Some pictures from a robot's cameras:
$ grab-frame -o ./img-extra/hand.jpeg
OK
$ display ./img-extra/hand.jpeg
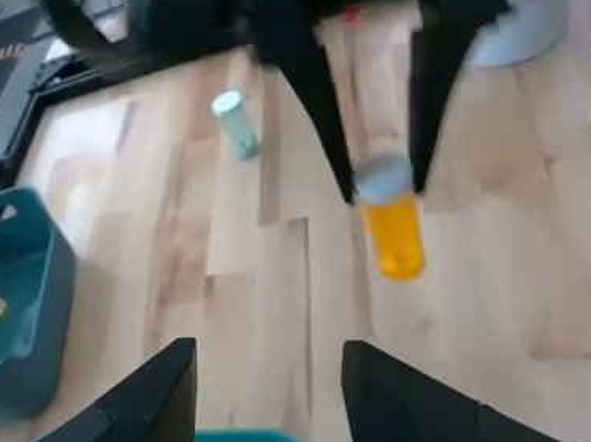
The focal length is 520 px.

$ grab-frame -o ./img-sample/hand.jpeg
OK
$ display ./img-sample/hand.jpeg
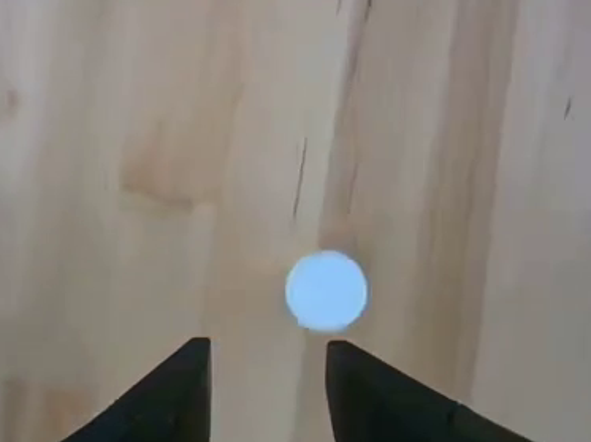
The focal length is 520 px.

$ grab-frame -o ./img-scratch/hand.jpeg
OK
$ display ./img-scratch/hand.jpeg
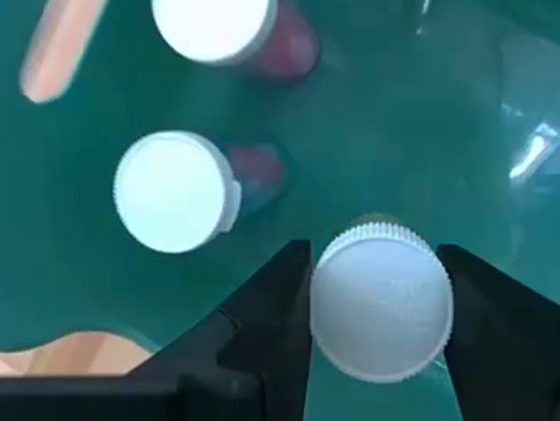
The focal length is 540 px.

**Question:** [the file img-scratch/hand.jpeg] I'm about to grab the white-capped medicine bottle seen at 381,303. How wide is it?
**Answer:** 2.7 centimetres

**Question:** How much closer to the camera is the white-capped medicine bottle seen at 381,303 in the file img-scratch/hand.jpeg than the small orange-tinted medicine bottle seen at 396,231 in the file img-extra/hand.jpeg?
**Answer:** 13.9 centimetres

